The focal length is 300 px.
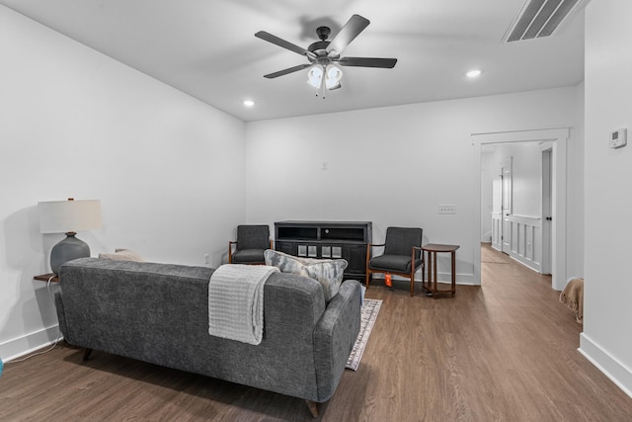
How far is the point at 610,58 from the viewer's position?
1.95 m

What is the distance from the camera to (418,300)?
3625 mm

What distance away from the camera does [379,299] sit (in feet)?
12.0

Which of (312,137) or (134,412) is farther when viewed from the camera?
(312,137)

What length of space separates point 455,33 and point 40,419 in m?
3.95

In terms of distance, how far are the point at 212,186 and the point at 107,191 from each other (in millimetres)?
1659

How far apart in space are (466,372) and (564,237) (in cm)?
297

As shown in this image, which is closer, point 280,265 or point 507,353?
point 280,265

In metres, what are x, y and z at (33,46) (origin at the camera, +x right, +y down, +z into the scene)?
(-2.29, -1.33, 2.42)

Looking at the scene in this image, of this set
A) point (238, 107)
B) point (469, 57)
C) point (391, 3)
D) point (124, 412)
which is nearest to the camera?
point (124, 412)

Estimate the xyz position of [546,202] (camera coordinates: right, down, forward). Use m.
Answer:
(3.68, -0.14, 4.77)

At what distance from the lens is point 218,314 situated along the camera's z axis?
1.67 m

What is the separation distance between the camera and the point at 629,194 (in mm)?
1795

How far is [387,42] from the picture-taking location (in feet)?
9.02

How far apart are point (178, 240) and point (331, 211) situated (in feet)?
7.66

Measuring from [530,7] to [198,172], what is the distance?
399cm

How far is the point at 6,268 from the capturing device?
2281mm

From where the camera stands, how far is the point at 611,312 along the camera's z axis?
6.45 ft

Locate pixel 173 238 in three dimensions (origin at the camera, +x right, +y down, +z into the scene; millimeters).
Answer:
(-1833, 355, 3838)

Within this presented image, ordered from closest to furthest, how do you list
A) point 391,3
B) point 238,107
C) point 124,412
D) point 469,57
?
point 124,412 < point 391,3 < point 469,57 < point 238,107

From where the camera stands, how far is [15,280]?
2.33m

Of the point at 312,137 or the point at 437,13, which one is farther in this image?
the point at 312,137

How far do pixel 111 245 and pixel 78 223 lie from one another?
80 centimetres
